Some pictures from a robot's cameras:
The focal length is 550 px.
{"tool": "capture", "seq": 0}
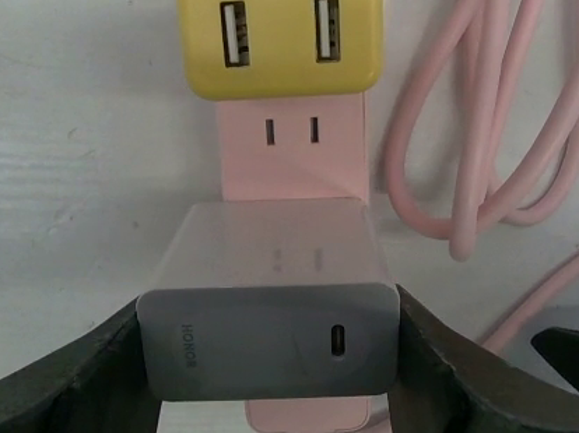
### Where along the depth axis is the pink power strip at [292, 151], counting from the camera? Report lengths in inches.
It's about 6.2 inches away.

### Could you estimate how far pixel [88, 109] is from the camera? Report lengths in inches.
Maybe 6.7 inches.

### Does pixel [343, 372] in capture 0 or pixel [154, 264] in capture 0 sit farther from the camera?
Pixel [154, 264] in capture 0 is farther.

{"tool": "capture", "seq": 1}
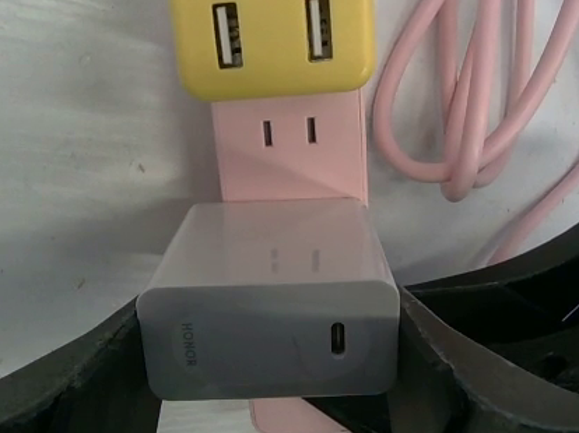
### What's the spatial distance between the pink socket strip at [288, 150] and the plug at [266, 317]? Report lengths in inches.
I'd say 2.4 inches.

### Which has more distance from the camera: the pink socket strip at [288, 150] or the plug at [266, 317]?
The pink socket strip is the farther one.

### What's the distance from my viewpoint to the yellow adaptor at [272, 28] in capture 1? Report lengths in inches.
It's about 4.8 inches away.

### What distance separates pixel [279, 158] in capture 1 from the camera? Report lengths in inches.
6.3 inches or so.

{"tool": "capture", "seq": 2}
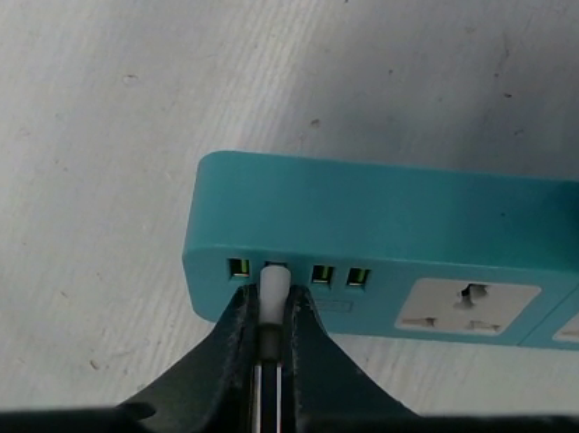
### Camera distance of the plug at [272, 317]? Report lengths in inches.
Approximately 4.8 inches.

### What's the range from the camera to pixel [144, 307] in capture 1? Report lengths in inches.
Looks like 4.4 inches.

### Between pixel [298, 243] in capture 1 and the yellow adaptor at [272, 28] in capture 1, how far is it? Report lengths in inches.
Close to 2.0 inches.

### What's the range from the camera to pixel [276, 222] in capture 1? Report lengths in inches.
Around 5.7 inches.

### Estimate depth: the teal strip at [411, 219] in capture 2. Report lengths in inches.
5.4 inches.

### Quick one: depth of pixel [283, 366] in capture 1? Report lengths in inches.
Roughly 4.5 inches.

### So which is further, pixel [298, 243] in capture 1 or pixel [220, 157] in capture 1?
That would be pixel [220, 157] in capture 1.

